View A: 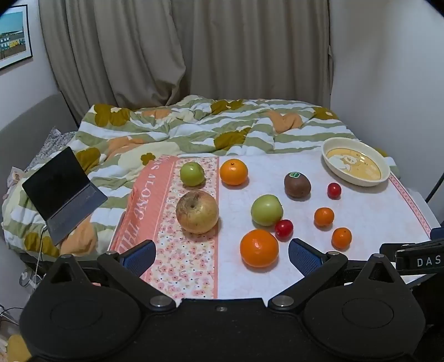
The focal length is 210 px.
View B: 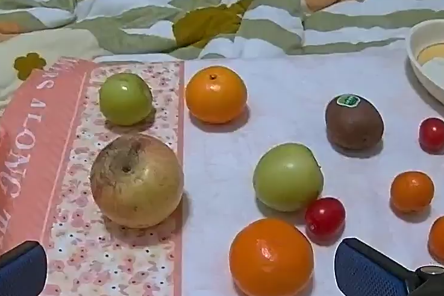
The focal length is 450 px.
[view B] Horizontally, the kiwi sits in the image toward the right.
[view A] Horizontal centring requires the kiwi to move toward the left.
